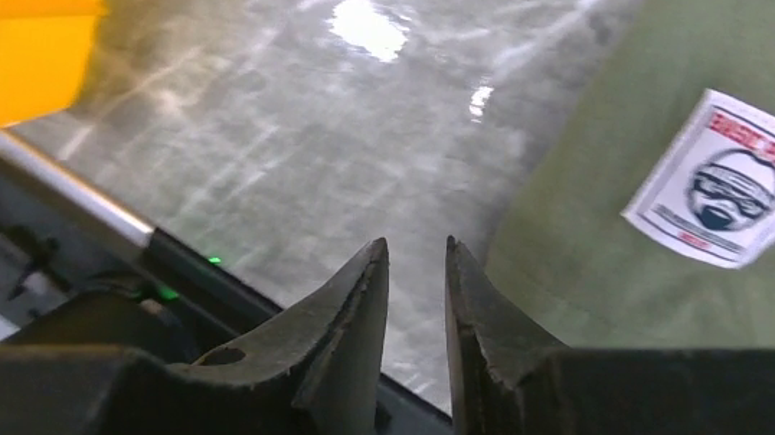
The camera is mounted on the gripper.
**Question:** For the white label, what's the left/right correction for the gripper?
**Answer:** right 0.085 metres

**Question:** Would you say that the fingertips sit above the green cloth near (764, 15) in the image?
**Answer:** no

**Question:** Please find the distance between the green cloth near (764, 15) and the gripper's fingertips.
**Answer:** 0.111 metres

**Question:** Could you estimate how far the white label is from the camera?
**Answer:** 0.148 metres

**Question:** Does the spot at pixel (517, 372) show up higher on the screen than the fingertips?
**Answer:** no

